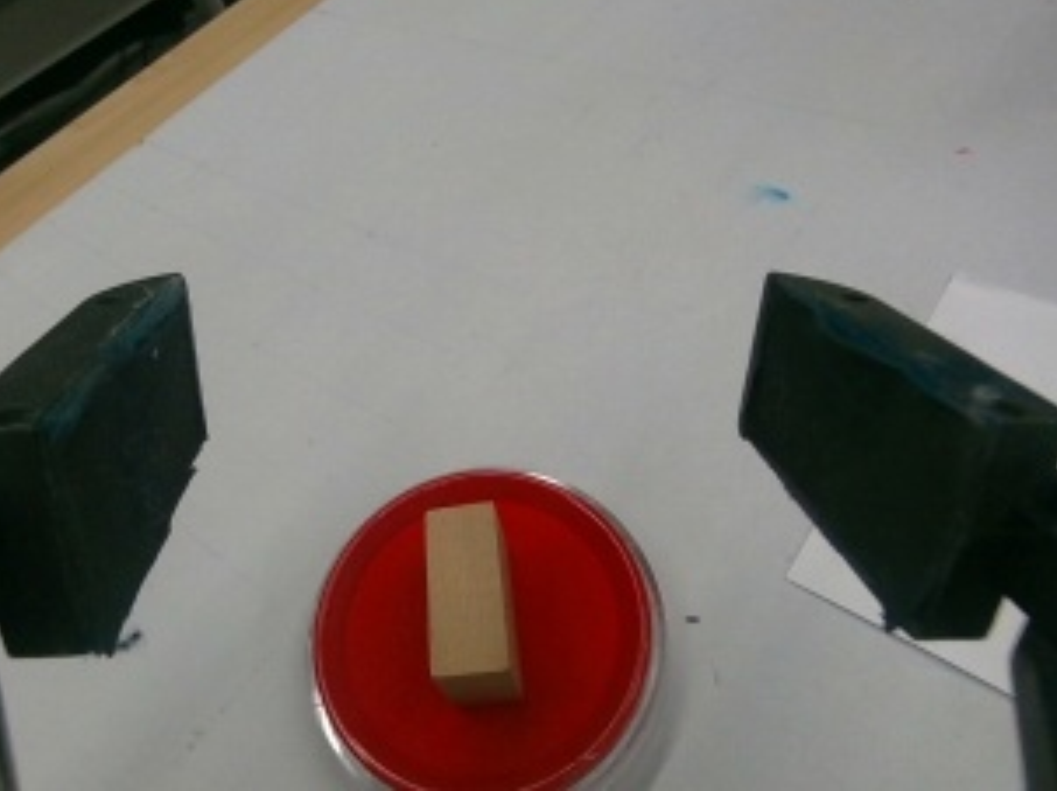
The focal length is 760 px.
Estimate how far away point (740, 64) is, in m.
0.291
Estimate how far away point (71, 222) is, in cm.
32.7
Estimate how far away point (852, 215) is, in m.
0.234
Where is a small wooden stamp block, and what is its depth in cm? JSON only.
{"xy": [470, 603], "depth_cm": 14.7}
